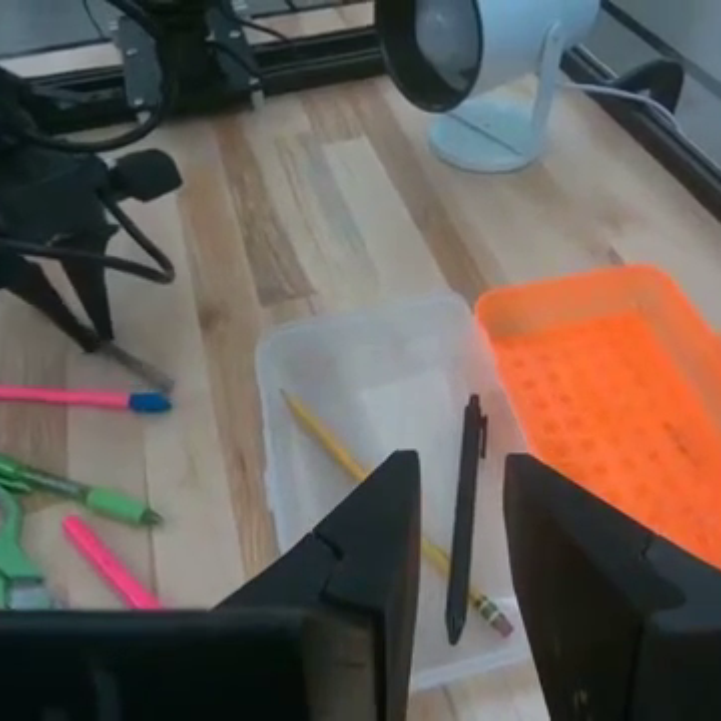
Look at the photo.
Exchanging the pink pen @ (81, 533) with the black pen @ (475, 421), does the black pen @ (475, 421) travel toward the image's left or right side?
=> Left
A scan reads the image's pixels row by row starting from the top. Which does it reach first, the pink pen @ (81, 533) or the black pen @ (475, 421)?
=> The black pen
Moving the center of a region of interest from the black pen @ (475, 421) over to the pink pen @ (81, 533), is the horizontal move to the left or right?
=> Left
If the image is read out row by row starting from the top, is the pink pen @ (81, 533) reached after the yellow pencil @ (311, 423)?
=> Yes
